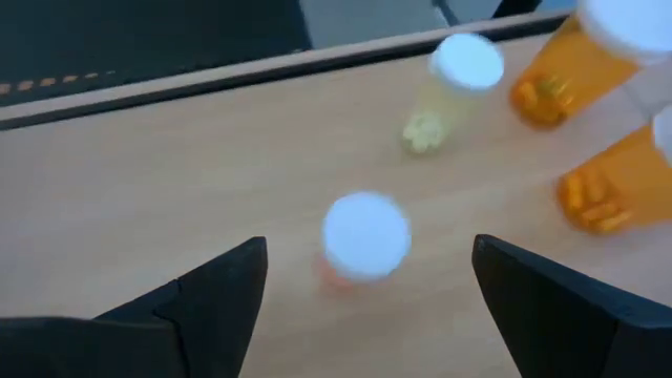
The pale greenish bottle seen at x=449, y=89: left or right of the hand? right
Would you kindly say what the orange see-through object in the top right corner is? A pill bottle with a white cap
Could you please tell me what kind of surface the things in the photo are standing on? A light wooden surface
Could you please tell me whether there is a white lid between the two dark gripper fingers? Yes, there is a white lid between the gripper fingers.
Ignoring left-right and up-down, how far ahead of the fingers along the approach axis is the pale greenish bottle seen at x=449, y=89? (Unit: mm) 40
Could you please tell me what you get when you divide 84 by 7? Dividing 84 by 7 gives 12.
From fingertips to the small pink bottle seen at x=361, y=240, what's the distance? (Unit: mm) 14
